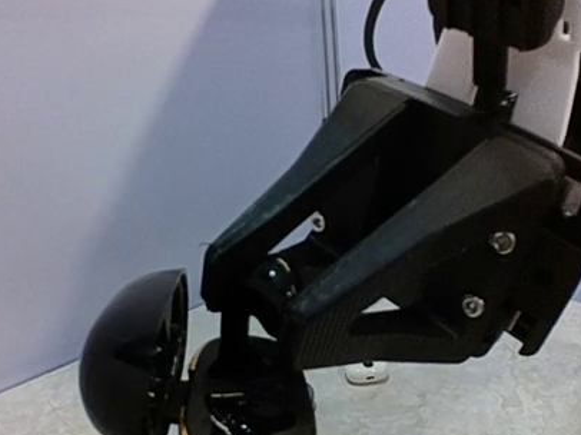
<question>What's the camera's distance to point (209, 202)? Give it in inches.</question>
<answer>31.9 inches</answer>
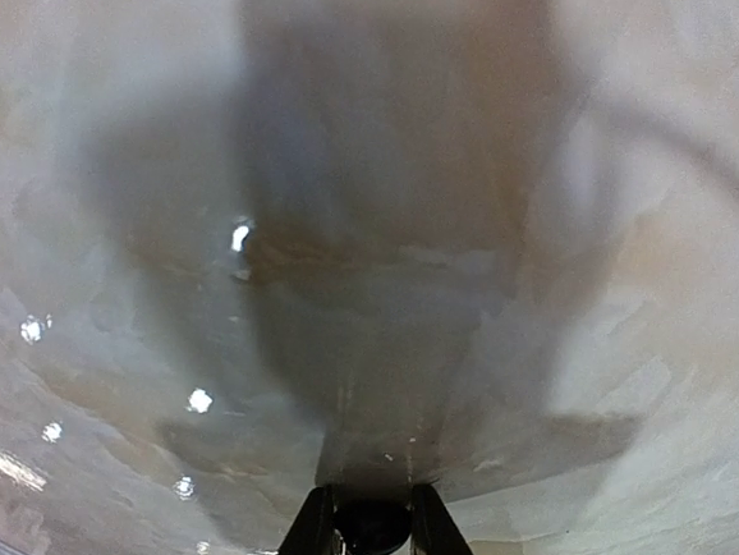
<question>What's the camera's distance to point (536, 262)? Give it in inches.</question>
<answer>2.3 inches</answer>
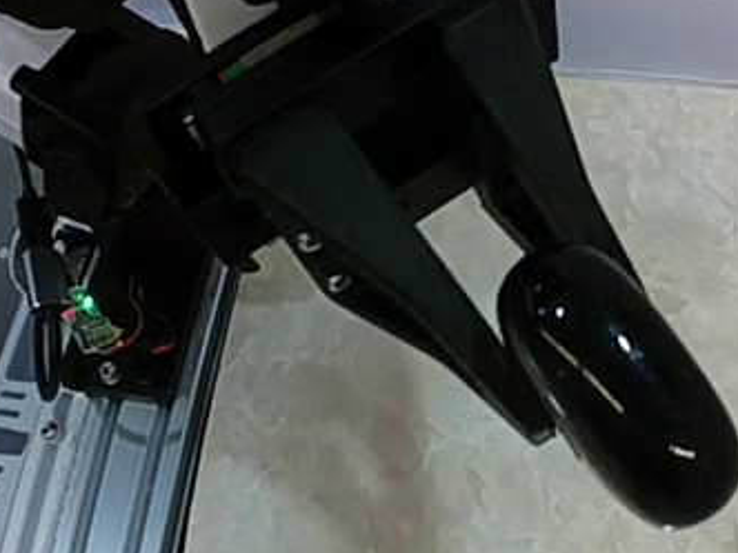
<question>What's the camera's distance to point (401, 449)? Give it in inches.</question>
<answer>14.1 inches</answer>
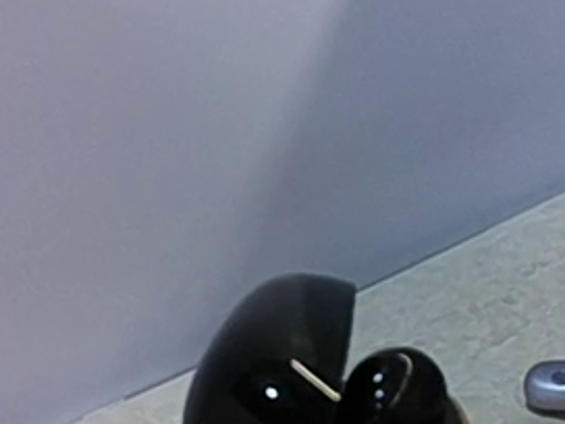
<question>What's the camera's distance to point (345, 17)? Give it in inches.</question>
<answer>27.4 inches</answer>
